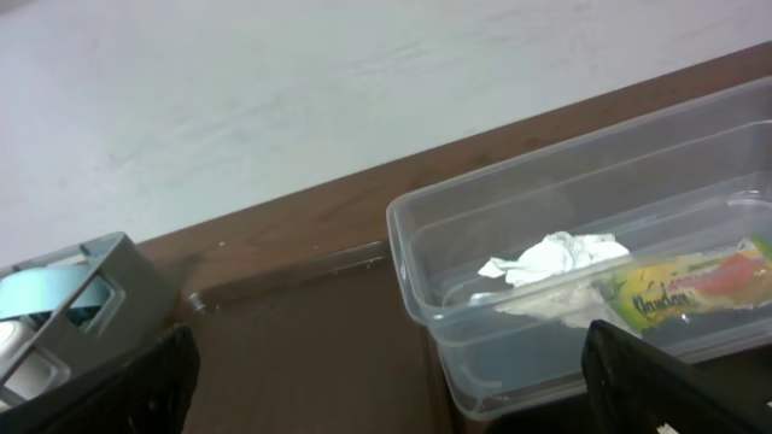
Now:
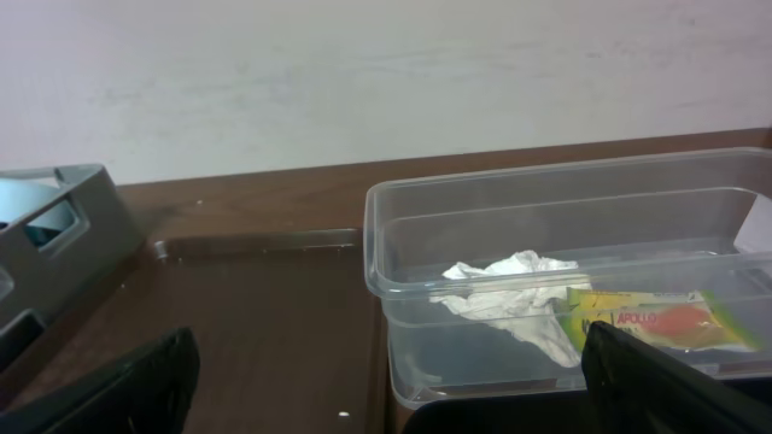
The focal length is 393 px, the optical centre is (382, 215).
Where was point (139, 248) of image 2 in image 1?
[176, 303]
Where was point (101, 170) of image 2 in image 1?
[123, 238]
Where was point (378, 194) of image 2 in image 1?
[397, 210]
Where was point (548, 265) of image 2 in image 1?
[583, 243]
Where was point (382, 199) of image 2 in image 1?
[403, 214]
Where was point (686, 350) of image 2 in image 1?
[750, 307]
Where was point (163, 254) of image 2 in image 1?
[200, 306]
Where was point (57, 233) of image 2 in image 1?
[97, 309]
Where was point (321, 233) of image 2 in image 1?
[347, 252]
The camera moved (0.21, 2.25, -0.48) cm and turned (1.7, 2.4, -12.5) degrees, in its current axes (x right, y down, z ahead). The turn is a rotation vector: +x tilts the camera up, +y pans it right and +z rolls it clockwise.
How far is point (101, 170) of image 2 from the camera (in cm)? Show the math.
Same point in image 1: (123, 238)
Lens distortion: small
With the camera's turn undone = (123, 238) rotated by (-1.7, -2.4, 12.5) degrees = (99, 190)
Shift in y = 190 - 170 = 20 px
Pixels from centre = 190 - 215 = -25 px
Depth = (focal length * move down - pixels from centre * move ahead) / shift = (393 * 2.25 - (-25) * (-0.48)) / 20 = (884.25 - 12) / 20 = 872.25 / 20 = 43.6 cm
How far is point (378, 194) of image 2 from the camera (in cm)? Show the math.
Same point in image 1: (397, 210)
Lens distortion: small
With the camera's turn undone = (397, 210) rotated by (-1.7, -2.4, 12.5) degrees = (380, 223)
Shift in y = 223 - 194 = 29 px
Pixels from centre = 223 - 215 = 8 px
Depth = (focal length * move down - pixels from centre * move ahead) / shift = (393 * 2.25 - 8 * (-0.48)) / 29 = (884.25 - (-3.84)) / 29 = 888.09 / 29 = 30.6 cm
